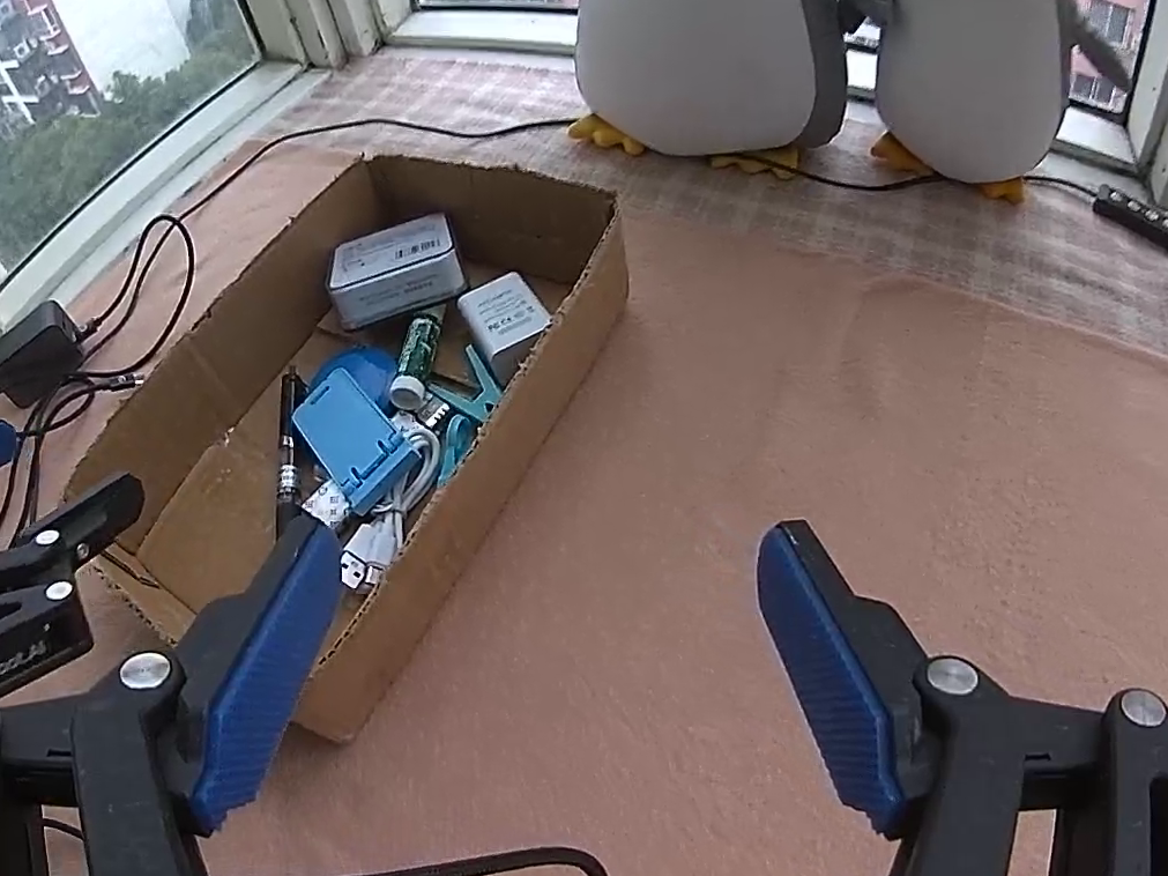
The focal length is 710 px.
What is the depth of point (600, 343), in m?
0.341
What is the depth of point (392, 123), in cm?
52.1
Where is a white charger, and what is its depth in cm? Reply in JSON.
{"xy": [503, 316], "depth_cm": 33.3}
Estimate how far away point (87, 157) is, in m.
0.508
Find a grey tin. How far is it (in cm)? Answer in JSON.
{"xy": [394, 273], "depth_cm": 34.0}
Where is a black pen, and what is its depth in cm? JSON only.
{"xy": [284, 455], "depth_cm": 31.7}
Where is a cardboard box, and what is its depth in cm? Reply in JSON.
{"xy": [575, 340], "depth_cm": 30.7}
